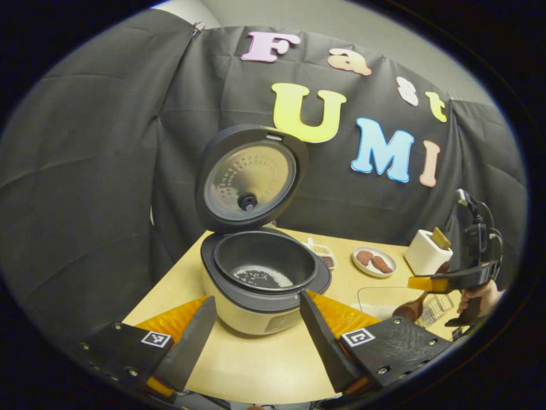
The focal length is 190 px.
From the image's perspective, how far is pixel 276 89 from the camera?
0.702 meters

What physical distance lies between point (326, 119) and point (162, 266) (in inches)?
50.93

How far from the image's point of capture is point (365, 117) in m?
0.740

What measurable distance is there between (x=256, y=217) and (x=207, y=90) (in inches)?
30.54

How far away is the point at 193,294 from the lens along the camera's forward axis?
379mm

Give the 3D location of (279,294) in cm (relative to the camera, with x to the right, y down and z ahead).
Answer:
(1.4, 17.3, 27.5)

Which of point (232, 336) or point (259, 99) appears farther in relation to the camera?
point (259, 99)

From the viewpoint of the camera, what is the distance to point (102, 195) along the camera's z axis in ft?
1.549

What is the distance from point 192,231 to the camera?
0.903 m

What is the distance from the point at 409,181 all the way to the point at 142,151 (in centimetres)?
140.5

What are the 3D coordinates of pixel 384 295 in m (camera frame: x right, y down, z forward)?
(0.398, 0.347, 0.469)

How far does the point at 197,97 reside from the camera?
2.276 feet

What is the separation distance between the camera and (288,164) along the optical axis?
0.392m

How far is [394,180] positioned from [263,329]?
98.4cm

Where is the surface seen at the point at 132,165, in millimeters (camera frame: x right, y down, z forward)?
(-607, -201, 602)

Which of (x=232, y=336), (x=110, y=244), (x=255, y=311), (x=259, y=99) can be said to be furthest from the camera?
(x=259, y=99)

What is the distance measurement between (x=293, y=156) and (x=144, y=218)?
2.518 ft

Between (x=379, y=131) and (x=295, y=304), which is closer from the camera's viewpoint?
(x=295, y=304)

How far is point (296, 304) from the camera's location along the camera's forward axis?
25.4 cm

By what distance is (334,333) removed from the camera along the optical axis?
74 millimetres

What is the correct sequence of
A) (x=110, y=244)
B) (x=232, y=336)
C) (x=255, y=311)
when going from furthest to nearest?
1. (x=110, y=244)
2. (x=232, y=336)
3. (x=255, y=311)

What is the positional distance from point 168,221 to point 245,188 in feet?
2.353

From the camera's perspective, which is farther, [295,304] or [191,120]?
[191,120]
